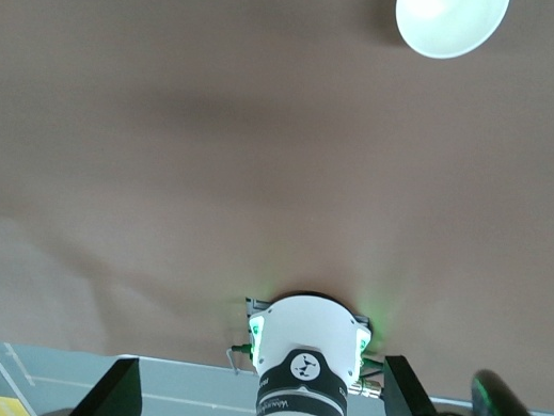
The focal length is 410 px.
point x=275, y=12 range from camera: 15.1 in
depth of point x=424, y=109: 16.4 in
estimated depth of point x=407, y=175: 18.3 in
